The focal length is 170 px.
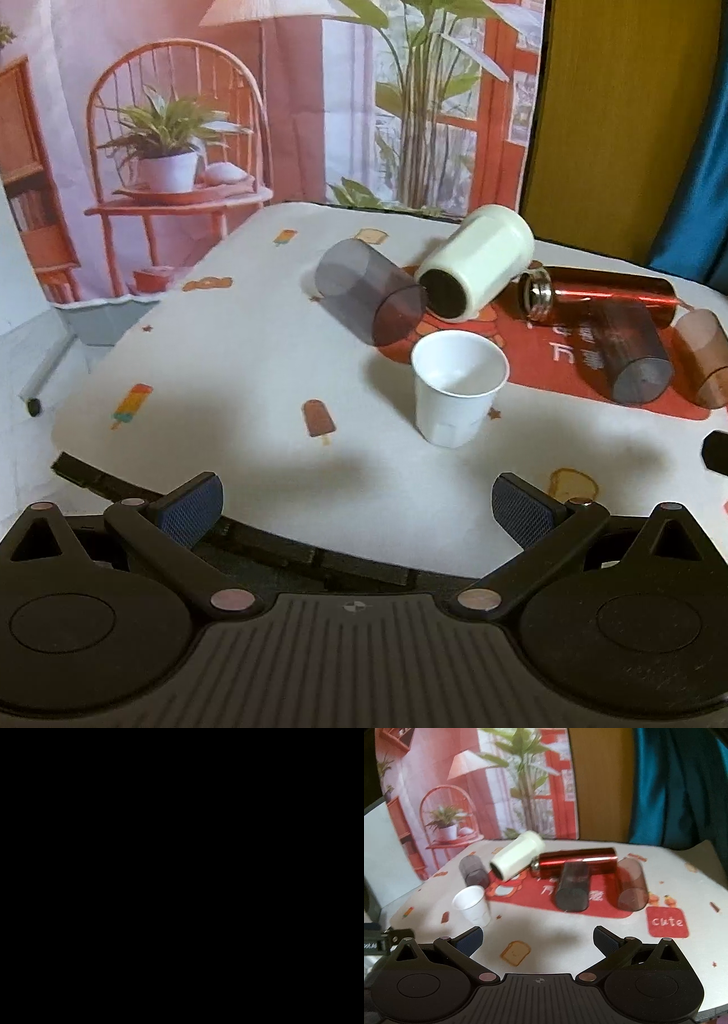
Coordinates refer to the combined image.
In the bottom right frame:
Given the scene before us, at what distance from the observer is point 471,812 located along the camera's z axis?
785 millimetres

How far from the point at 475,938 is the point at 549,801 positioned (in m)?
0.732

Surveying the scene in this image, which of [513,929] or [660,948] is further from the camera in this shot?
[513,929]

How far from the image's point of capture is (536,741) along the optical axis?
0.524 m

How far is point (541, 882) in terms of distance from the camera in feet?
1.351

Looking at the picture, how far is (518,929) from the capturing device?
30.9 cm

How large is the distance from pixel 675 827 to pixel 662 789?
13.0 cm

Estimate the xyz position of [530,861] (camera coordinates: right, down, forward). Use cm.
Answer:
(-2.0, -6.6, 43.7)

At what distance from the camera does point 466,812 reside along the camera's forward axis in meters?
0.786

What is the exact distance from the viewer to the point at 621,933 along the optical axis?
10.43 inches

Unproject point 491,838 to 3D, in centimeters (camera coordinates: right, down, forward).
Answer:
(-25.1, -26.9, 87.8)

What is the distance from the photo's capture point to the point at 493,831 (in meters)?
0.853

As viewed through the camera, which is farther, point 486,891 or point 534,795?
point 534,795

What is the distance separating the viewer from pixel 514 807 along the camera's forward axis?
74.6cm

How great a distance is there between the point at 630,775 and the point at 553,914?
1.637 ft

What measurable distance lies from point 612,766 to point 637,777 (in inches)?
5.01

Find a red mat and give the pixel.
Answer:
(591, 901)

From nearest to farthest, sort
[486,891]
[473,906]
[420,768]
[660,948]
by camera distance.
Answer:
[660,948] < [473,906] < [486,891] < [420,768]
